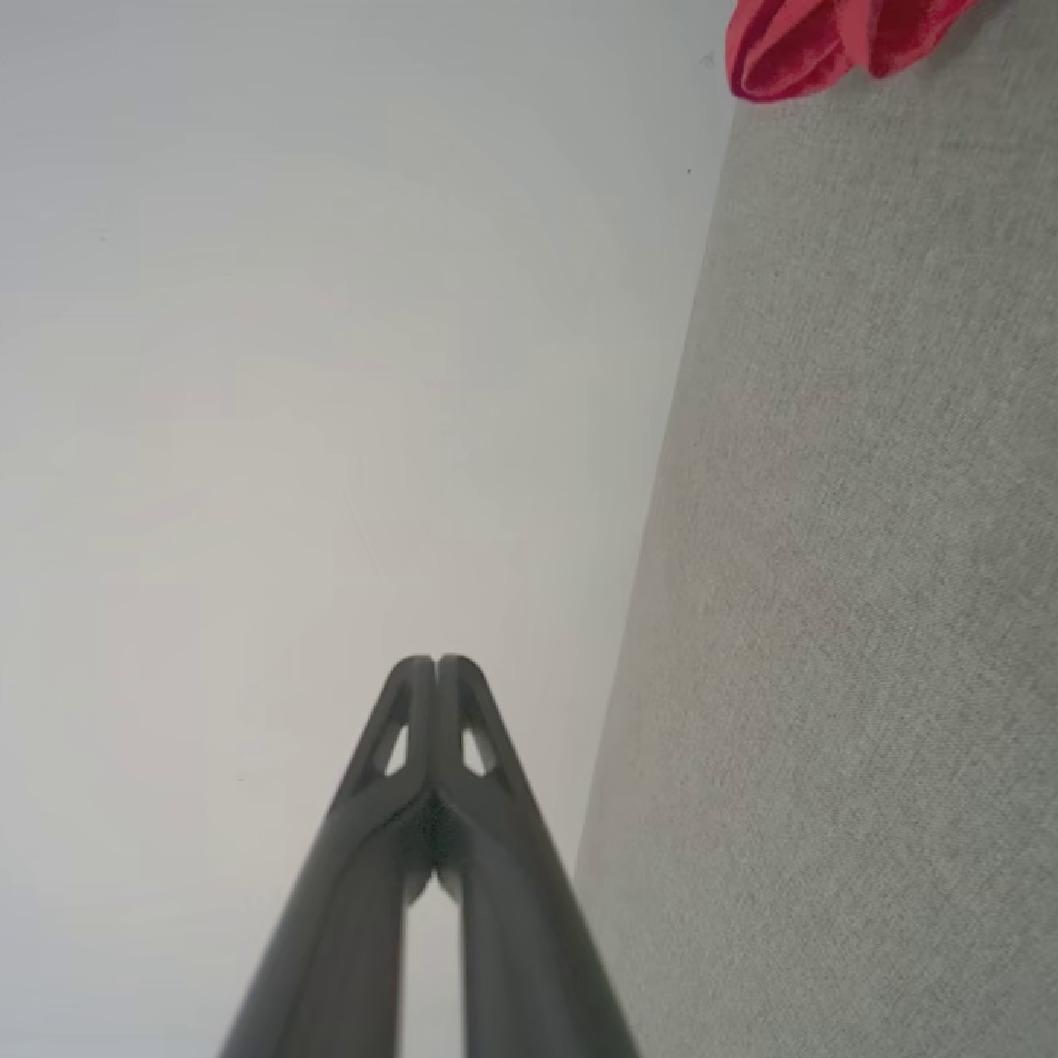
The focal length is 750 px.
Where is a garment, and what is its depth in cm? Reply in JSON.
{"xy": [799, 40], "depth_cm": 18.9}
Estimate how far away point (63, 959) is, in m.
0.891
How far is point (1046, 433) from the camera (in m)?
0.147
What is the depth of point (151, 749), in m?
0.747
